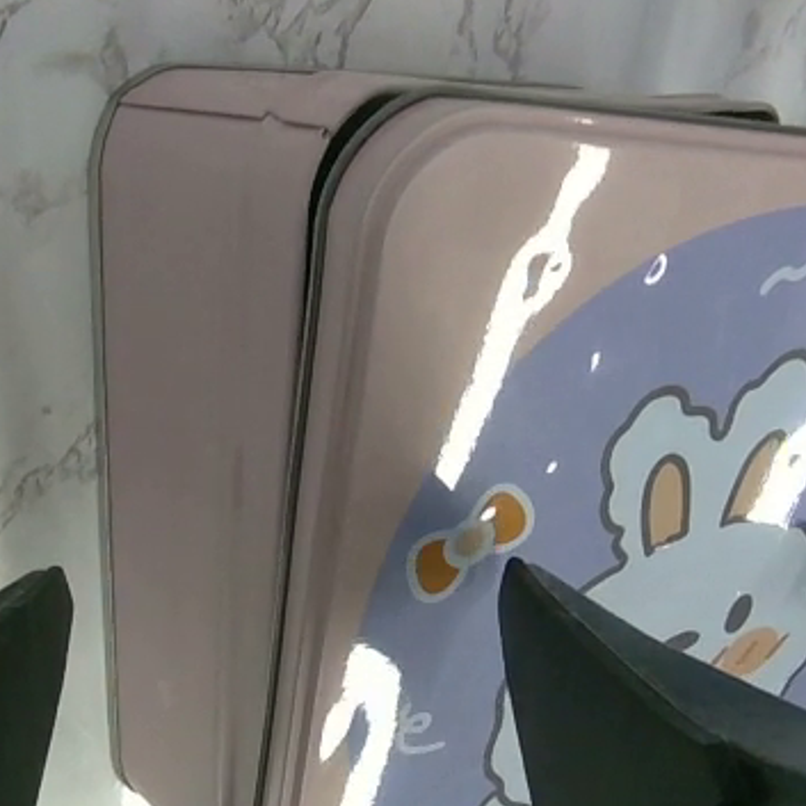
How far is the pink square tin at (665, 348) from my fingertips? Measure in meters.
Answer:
0.075
